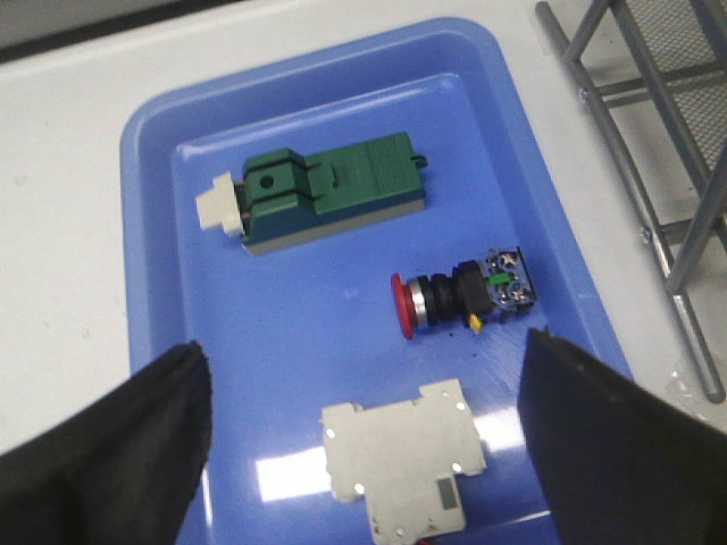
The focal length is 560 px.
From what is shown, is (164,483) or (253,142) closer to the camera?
(164,483)

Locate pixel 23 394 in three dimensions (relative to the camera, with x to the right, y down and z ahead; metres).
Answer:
(-0.217, 0.094, 0.358)

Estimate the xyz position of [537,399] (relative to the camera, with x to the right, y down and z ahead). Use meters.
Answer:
(0.034, 0.030, 0.110)

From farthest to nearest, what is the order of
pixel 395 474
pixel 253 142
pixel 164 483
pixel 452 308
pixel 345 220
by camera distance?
pixel 253 142
pixel 345 220
pixel 452 308
pixel 395 474
pixel 164 483

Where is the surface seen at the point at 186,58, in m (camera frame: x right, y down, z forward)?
(-0.140, -0.149, 0.441)

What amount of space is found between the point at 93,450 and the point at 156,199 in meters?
0.33

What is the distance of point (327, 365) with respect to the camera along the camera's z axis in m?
0.33

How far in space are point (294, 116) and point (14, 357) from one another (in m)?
0.25

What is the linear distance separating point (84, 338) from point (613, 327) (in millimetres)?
328

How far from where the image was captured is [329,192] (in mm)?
339

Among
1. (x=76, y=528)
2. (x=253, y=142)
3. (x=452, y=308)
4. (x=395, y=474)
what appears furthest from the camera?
(x=253, y=142)

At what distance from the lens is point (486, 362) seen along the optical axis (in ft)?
1.05

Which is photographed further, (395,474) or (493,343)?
(493,343)

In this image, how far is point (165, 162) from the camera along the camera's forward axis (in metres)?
0.40

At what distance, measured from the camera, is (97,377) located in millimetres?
354

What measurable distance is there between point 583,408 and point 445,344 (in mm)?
237

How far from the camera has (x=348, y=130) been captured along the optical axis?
391mm

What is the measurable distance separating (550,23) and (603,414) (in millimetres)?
369

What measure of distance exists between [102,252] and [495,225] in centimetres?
26.6

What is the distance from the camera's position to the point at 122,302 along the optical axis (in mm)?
371

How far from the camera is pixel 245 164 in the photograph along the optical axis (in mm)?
338

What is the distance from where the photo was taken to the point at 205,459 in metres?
0.11

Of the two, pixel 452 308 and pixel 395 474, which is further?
pixel 452 308
